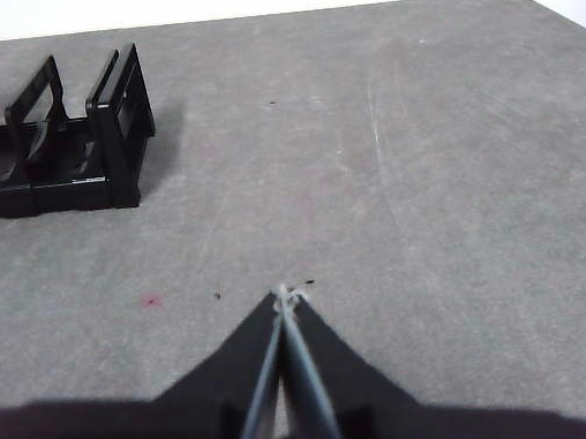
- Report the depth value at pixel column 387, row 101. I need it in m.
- 0.472 m
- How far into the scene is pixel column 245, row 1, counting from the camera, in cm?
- 69.0 cm
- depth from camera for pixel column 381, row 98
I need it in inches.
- 18.9 in
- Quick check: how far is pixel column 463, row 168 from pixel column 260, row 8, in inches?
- 17.3 in
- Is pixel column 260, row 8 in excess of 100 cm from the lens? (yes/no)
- no
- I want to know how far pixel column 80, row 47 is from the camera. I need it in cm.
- 63.8 cm
